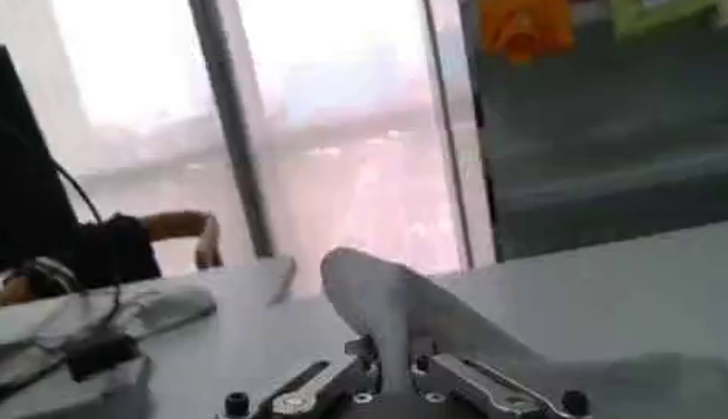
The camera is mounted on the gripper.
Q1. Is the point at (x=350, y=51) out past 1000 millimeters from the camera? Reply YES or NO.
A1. YES

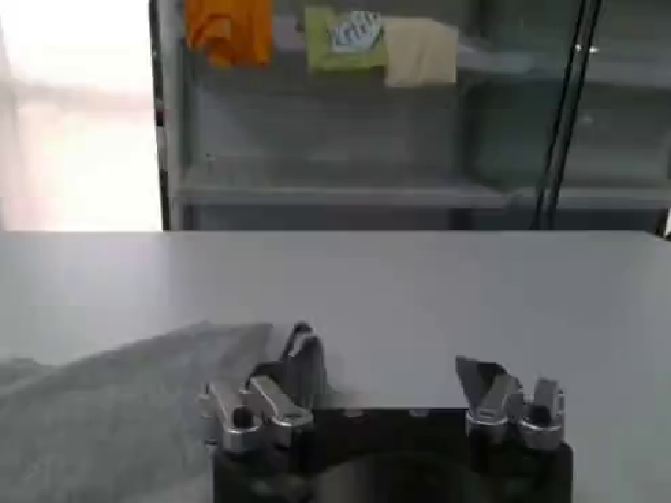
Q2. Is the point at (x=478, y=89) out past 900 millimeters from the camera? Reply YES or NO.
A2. YES

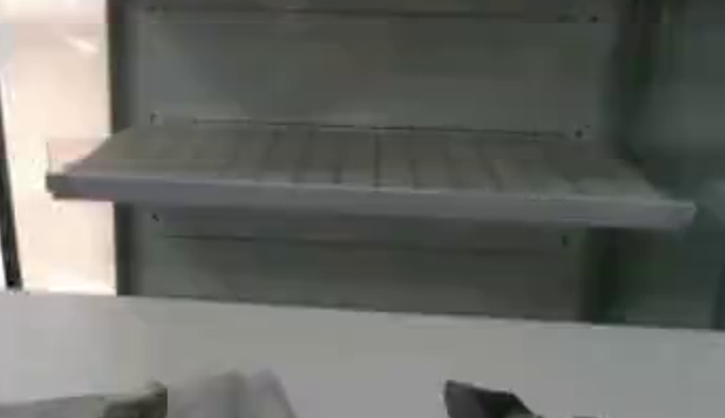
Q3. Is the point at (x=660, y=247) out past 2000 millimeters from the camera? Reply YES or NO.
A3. NO

